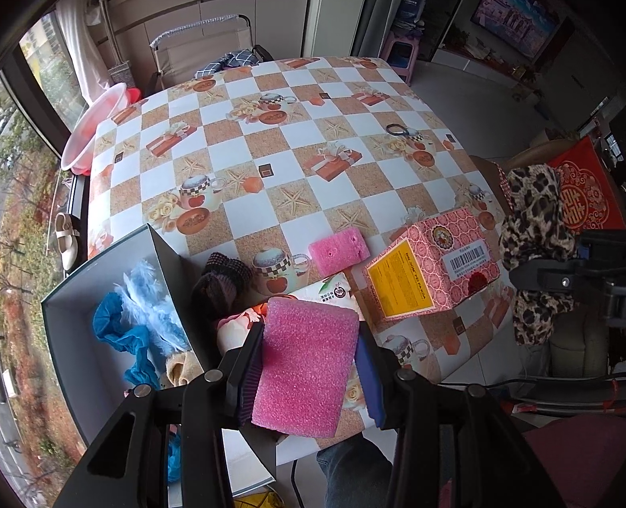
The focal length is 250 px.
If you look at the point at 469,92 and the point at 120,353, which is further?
the point at 469,92

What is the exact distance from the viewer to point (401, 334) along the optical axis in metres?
0.301

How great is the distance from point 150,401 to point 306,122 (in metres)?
0.453

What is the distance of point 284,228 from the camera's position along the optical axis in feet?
1.085

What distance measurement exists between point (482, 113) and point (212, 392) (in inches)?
97.97

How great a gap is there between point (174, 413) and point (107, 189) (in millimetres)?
443

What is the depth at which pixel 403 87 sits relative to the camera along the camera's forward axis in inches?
19.90

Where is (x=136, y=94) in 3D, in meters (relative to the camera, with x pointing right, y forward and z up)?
(-0.697, 0.633, 0.656)

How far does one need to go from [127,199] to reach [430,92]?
203.5cm

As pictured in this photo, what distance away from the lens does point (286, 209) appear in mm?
341

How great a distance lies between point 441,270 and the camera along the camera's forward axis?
17.3 cm

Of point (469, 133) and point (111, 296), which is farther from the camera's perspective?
point (469, 133)

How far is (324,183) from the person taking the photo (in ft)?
1.190

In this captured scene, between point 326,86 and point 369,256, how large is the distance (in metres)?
0.399

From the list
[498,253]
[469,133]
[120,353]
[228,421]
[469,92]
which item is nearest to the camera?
[228,421]

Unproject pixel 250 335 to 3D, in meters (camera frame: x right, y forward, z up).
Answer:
(-0.027, 0.100, -0.035)

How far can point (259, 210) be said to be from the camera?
335 millimetres

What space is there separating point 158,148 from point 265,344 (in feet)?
1.398

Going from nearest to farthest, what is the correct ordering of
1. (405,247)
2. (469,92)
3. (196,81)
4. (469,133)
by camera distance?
(405,247), (196,81), (469,133), (469,92)

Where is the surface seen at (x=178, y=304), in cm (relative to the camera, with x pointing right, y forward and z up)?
(-12.4, 19.8, -4.5)

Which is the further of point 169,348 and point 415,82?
point 415,82

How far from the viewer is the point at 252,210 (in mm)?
334

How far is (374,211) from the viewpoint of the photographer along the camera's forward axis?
14.03 inches
